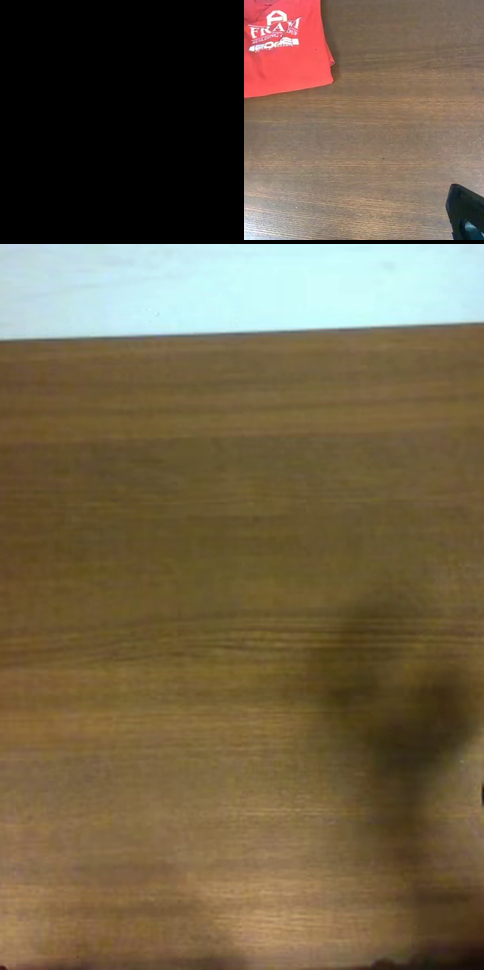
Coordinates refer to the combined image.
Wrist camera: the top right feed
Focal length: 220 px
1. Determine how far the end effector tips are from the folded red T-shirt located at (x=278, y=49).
roughly 34.7 centimetres
